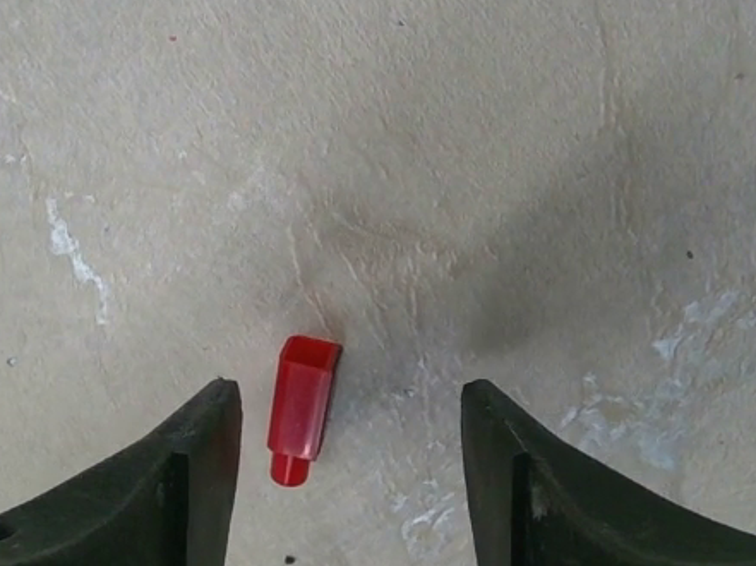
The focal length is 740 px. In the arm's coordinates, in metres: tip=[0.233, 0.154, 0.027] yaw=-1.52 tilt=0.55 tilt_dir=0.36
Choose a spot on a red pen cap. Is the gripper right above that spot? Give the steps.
Red pen cap: pixel (311, 355)
Spot straight below the gripper: (365, 362)
Offset right in the image ≈ -0.011 m
Offset up in the image ≈ 0.004 m
Image right, in the arm's axes = (cos(yaw), sin(yaw)) = (cos(-1.52), sin(-1.52)) = (0.051, -0.999)
Image up, in the arm's axes = (-sin(yaw), cos(yaw)) = (0.999, 0.051)
Move = offset right · image right + offset up · image up = -0.011 · (0.051, -0.999) + 0.004 · (0.999, 0.051) = (0.003, 0.011) m
Goal = tip + move = (0.233, 0.154) + (0.003, 0.011) = (0.236, 0.165) m
Distance to move = √(0.003² + 0.011²) = 0.011 m
Lined up (within 0.02 m)? 0.011 < 0.02, so yes
